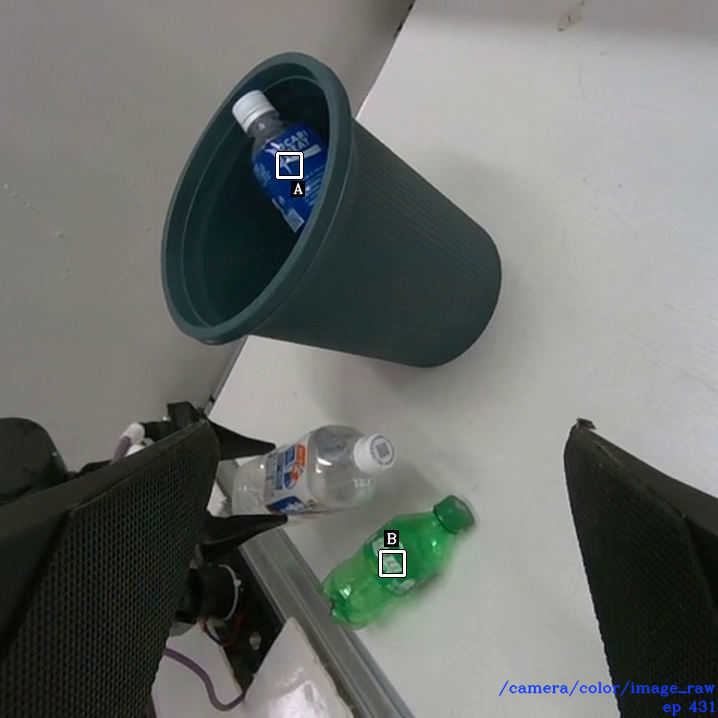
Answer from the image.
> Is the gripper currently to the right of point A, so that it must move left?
Yes
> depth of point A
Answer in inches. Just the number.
18.2
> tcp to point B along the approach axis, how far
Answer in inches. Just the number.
4.4
